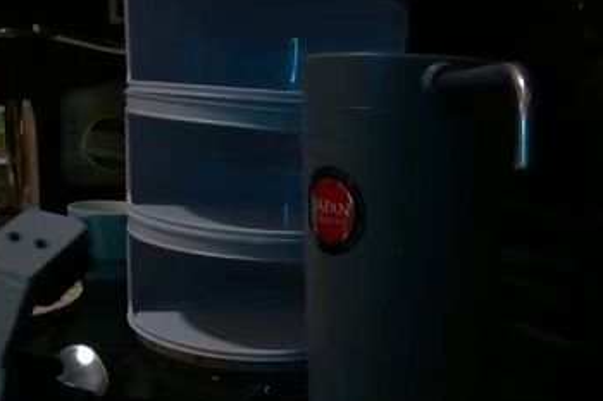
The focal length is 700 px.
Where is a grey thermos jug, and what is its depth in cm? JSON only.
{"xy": [416, 140], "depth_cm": 35.7}
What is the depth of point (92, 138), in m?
0.803
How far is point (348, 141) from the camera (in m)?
0.373
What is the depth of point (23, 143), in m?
0.778
